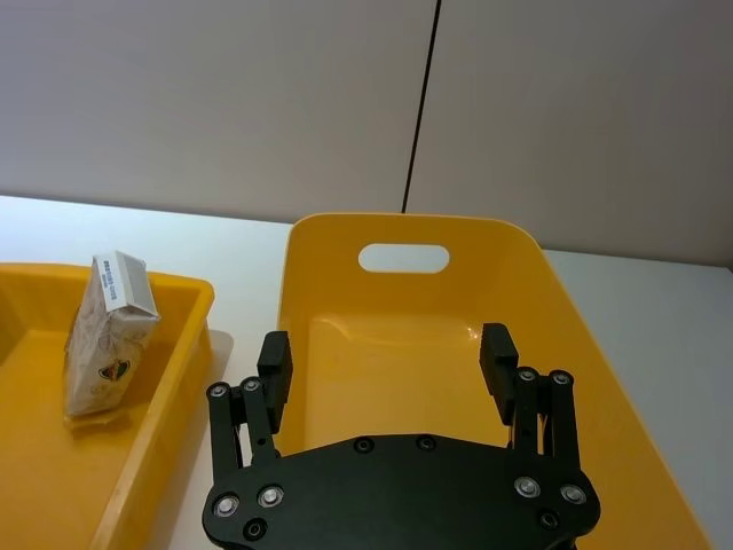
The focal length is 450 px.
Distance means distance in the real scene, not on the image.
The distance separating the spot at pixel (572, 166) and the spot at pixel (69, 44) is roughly 53 centimeters.
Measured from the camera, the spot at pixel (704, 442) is 39 centimeters away.
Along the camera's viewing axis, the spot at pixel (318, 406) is 37 centimeters out.
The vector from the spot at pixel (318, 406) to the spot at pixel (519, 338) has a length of 18 centimeters.
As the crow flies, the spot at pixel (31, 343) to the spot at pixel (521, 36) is 51 centimeters.
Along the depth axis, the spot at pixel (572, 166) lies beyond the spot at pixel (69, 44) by 7 centimeters.
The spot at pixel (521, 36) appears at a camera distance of 41 centimeters.
